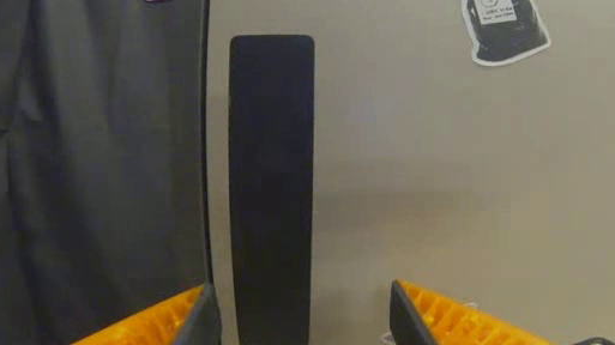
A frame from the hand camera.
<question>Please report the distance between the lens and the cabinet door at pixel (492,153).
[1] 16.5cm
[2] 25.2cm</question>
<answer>[1] 16.5cm</answer>
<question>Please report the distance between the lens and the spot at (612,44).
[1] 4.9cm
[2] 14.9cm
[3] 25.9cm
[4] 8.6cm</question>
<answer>[2] 14.9cm</answer>
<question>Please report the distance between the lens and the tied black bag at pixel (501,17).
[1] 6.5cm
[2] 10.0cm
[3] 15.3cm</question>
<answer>[3] 15.3cm</answer>
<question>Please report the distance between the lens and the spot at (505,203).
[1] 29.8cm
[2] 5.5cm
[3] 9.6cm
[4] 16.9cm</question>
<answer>[4] 16.9cm</answer>
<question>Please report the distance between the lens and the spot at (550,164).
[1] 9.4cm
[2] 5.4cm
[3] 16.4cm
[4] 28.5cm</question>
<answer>[3] 16.4cm</answer>
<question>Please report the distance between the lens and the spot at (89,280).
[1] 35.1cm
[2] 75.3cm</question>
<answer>[2] 75.3cm</answer>
